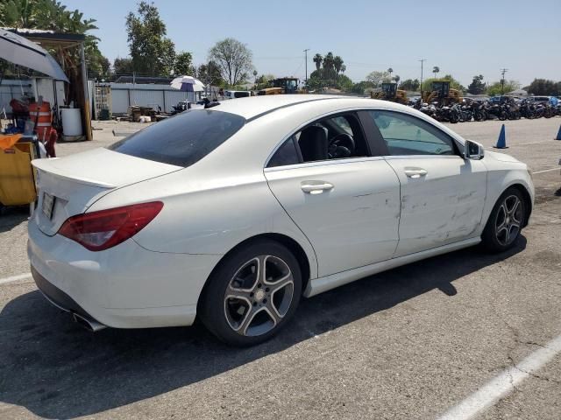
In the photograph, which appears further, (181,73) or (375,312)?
(181,73)

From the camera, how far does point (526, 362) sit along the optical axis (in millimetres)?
2965

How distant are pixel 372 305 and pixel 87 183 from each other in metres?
2.24

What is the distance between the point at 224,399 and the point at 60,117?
15.8 meters

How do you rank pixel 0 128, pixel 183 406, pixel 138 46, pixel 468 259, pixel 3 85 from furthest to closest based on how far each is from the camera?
pixel 138 46, pixel 3 85, pixel 0 128, pixel 468 259, pixel 183 406

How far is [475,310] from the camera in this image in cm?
367

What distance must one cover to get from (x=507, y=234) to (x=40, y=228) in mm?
4160

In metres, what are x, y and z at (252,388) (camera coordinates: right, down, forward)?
(-0.16, 0.99, 2.69)

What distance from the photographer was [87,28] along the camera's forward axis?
25938mm

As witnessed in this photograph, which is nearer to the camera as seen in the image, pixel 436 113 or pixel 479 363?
pixel 479 363

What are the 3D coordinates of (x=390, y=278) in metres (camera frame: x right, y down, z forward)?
(0.97, 0.60, 4.27)

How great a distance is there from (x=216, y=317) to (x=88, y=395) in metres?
0.79

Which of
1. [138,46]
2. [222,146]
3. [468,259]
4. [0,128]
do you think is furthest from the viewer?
[138,46]

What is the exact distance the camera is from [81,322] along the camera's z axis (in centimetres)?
274

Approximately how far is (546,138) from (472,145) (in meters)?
17.0

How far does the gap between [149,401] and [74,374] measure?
0.55 meters

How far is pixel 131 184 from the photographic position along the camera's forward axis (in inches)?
108

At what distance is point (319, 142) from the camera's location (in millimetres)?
3521

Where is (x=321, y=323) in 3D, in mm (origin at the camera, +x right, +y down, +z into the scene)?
(289, 806, 3451)

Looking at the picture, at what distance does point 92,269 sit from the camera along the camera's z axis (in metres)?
2.54

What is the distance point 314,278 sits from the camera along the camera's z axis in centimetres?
331

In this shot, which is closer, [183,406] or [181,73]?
[183,406]

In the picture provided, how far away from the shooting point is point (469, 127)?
25391 mm
